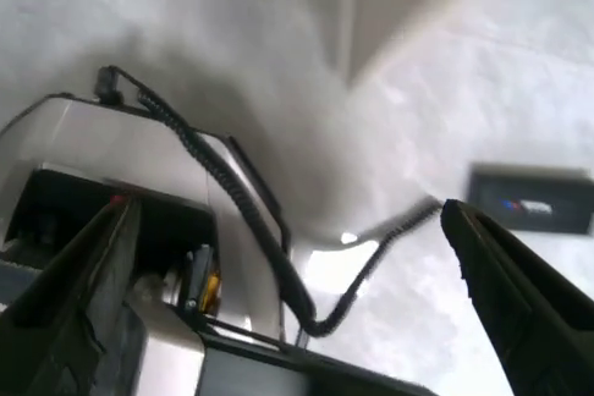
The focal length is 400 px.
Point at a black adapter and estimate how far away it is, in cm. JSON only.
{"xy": [533, 199], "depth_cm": 67.8}
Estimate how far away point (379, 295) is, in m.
0.79
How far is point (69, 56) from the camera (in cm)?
74.8
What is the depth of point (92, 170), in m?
0.52
